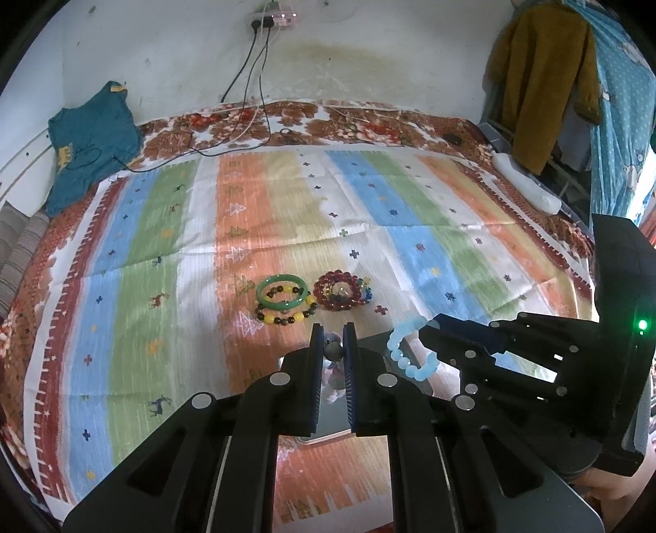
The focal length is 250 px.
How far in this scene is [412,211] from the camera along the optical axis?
0.56 meters

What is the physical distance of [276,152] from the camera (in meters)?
0.66

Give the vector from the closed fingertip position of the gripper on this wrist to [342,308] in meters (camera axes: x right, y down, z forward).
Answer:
(0.015, 0.021, 0.231)

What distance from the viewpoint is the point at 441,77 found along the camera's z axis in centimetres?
87.8

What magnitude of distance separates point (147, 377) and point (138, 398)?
1.29 inches

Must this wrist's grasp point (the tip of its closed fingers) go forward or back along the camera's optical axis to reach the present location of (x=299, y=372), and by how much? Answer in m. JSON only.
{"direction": "back", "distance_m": 0.045}

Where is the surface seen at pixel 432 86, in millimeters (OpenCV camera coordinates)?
(490, -899, 919)

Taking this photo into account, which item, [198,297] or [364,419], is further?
[198,297]

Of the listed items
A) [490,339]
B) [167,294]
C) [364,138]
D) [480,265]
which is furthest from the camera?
[364,138]

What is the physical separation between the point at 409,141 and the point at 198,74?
2.955ft

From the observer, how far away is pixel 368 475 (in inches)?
7.94

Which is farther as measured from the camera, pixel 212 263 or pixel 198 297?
pixel 212 263

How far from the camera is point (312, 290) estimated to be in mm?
378

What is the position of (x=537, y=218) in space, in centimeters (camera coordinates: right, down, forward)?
(76.2, -19.3, 69.5)

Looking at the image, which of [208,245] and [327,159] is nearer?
[208,245]

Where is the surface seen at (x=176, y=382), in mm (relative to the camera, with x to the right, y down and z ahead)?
(-190, 136, 242)

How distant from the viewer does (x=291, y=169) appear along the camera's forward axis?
604 mm

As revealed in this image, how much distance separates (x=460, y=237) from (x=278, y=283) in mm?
415

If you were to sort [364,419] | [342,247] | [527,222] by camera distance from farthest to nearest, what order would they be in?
[527,222] > [342,247] > [364,419]

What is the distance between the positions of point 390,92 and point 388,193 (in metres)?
0.72

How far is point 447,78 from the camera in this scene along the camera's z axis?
34.93 inches

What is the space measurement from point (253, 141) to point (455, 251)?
0.67 metres

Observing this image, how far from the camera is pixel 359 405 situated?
6.9cm

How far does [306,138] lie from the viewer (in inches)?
29.91

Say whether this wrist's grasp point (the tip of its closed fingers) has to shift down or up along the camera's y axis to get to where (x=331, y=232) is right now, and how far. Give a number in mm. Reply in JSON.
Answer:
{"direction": "up", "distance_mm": 105}

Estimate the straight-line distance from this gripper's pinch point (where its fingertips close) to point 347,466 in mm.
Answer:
192

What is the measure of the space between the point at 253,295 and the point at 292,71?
36.92 inches
